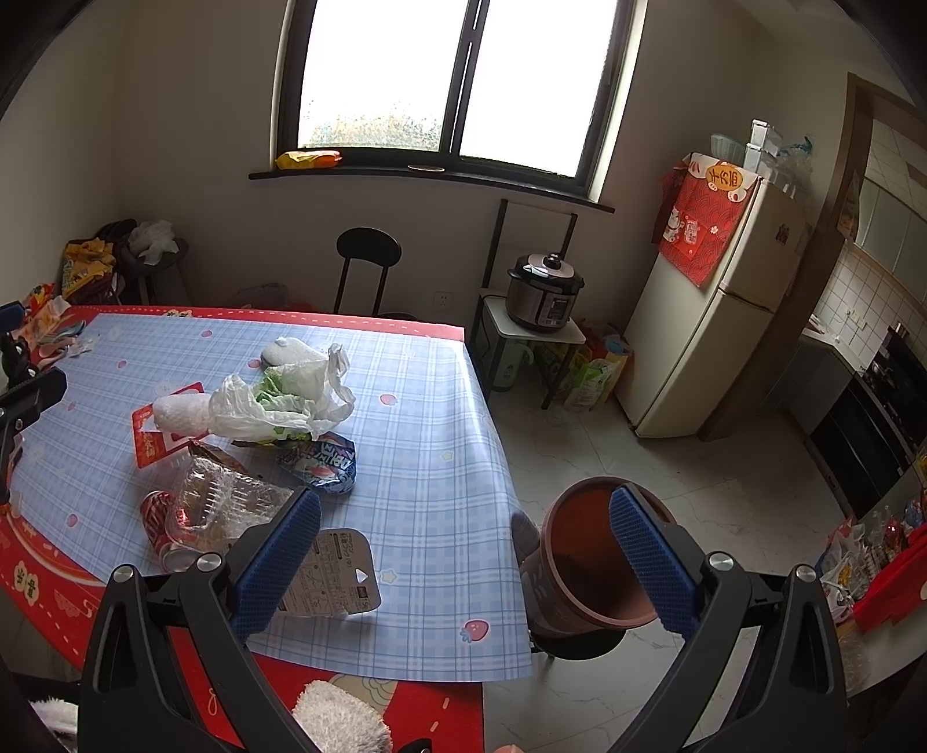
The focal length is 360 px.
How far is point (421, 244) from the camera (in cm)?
144.3
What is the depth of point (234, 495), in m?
0.321
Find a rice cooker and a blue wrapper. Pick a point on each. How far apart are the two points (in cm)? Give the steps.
Rice cooker: at (545, 286), depth: about 124.6 cm
Blue wrapper: at (323, 464), depth: about 43.9 cm
Offset in the image plane: about 67.5 cm
Depth offset = 124.6 - 43.9 = 80.7 cm
Total distance = sqrt(offset in the image plane^2 + depth offset^2) = sqrt(67.5^2 + 80.7^2) = 105.2 cm
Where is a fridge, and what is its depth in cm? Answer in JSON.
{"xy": [693, 338], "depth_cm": 126.8}
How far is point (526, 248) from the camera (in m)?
1.527
